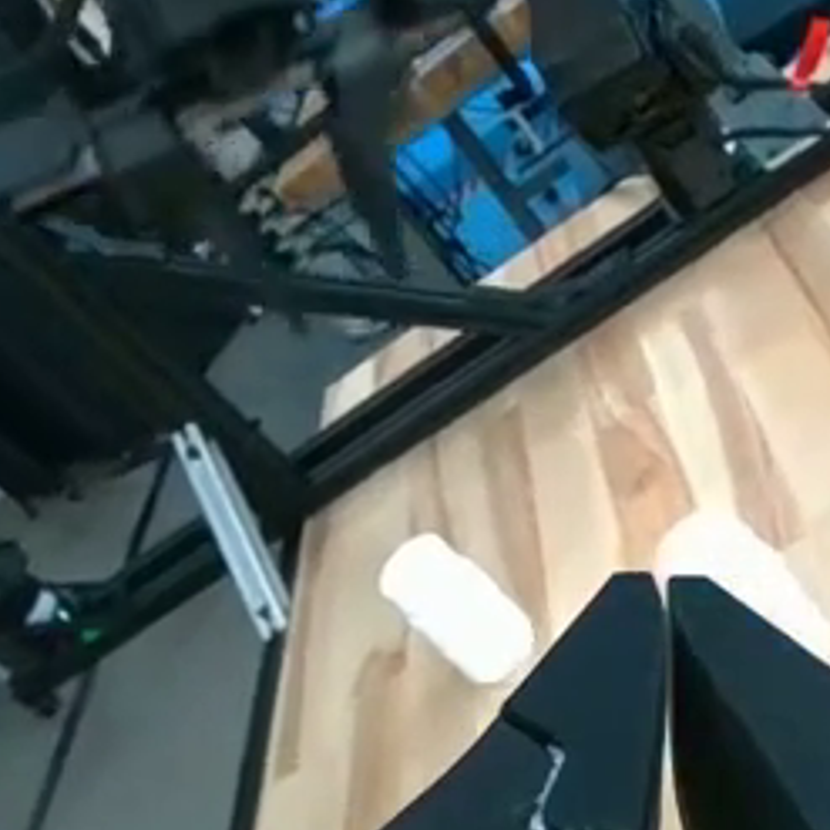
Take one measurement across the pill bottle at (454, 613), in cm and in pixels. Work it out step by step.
Physical span: about 4.1 cm
Opposite edges: (426, 641), (488, 580)
Span in the image = sqrt((488 - 426)^2 + (641 - 580)^2) = 87 px
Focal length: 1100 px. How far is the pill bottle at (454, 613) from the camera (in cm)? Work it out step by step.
Distance = focal length * physical span / span in the image = 1100 * 4.1 / 87 = 51.8 cm
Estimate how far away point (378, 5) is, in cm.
38.6
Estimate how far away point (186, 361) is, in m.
0.715
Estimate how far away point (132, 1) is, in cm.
32.0
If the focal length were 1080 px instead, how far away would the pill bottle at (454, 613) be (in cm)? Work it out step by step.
Distance = focal length * physical span / span in the image = 1080 * 4.1 / 87 = 50.9 cm
